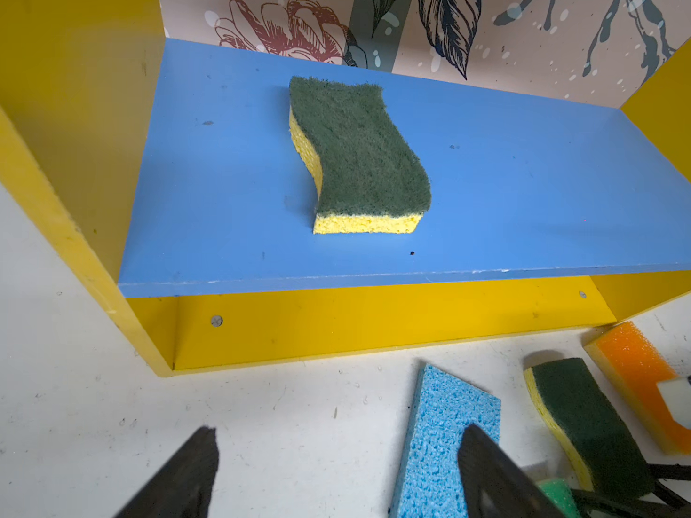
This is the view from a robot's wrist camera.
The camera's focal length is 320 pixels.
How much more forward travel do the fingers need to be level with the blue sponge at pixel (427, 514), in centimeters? 6.7 centimeters
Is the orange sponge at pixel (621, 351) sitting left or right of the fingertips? right
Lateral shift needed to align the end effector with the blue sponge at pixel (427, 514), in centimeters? right by 6.9 centimeters
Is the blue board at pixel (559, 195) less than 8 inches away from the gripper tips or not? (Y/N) N
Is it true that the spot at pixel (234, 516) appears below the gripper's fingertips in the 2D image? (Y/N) Y
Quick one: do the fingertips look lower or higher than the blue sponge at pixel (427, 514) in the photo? higher
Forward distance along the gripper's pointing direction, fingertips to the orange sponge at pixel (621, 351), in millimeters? 205 millimeters
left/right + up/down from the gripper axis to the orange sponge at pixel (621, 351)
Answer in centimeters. right by 32.0 centimeters / down by 15.7 centimeters
